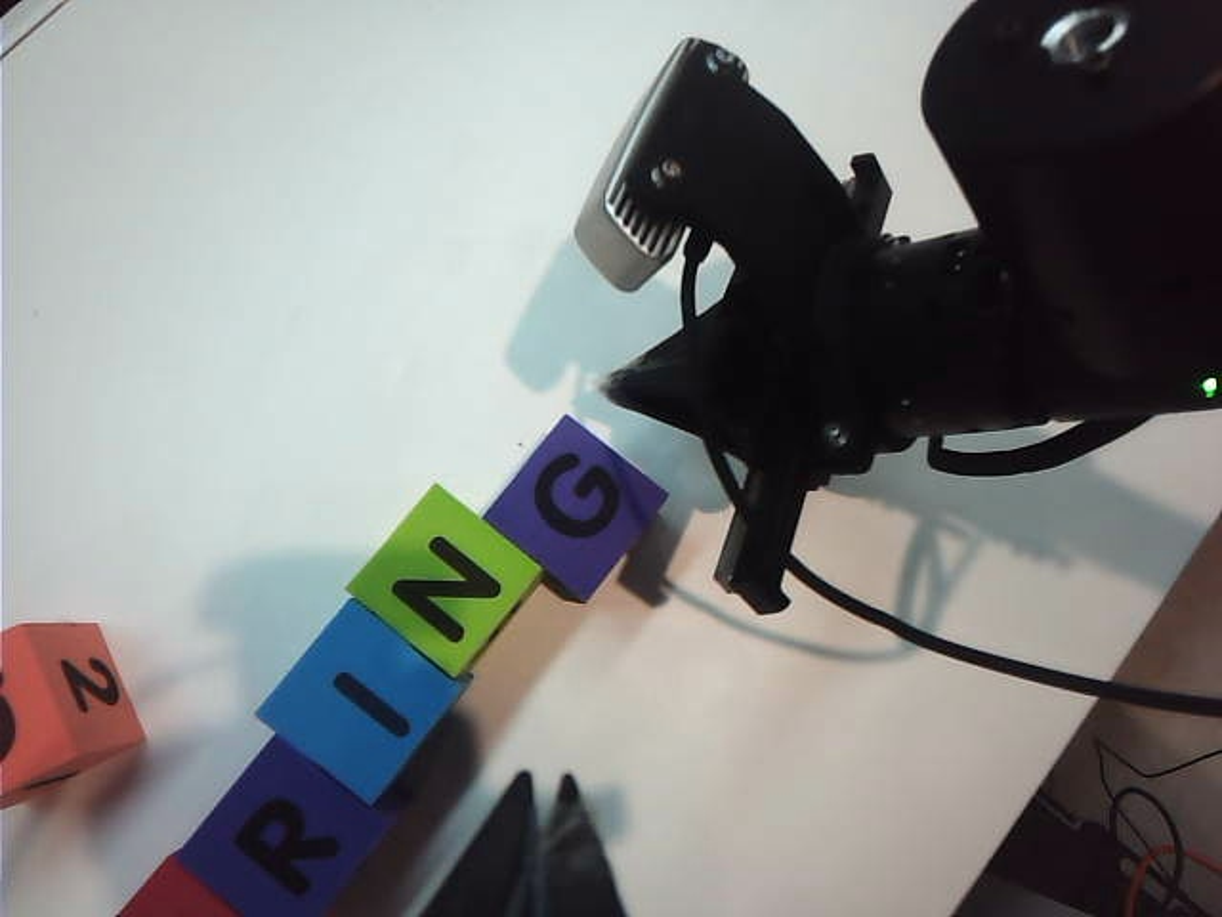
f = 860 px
Where should a robot be, right or left of the orange block at pixel (65,705), to push it away from the side edge of the picture it's nearest? -> left
Suppose the orange block at pixel (65,705) gets bumped rightward in the photo. Does that move it toward the centre? -> yes
Gust hitting the blue block at pixel (363,698) on its centre-facing side: would it move right or left in the photo? -> left
Horizontally in the camera view, the space between the blue block at pixel (363,698) and the purple end block at pixel (579,505) lies on which side of the blue block at pixel (363,698), right or left? -> right
If this image loads line by line from the top down, which of the blue block at pixel (363,698) or the purple end block at pixel (579,505) appears on screen first? -> the purple end block
